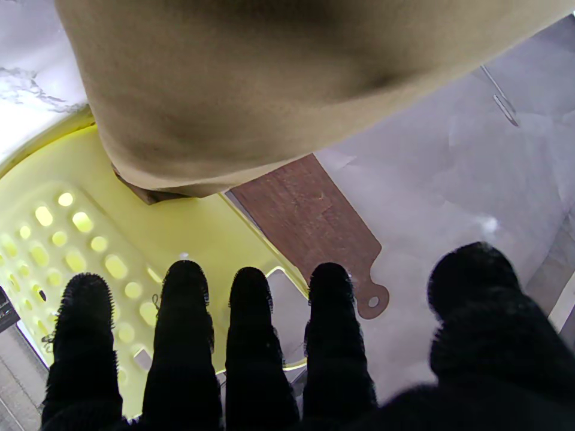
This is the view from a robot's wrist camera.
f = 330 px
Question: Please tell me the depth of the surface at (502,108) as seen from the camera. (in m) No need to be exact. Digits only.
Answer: 0.76

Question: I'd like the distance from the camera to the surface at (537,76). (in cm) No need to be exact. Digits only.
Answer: 82

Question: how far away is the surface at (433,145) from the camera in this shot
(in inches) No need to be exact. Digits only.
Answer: 27

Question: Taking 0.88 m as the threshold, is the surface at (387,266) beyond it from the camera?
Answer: no

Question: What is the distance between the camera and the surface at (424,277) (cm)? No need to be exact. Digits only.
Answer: 59

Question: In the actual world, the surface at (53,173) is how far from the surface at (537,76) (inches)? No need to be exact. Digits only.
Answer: 39

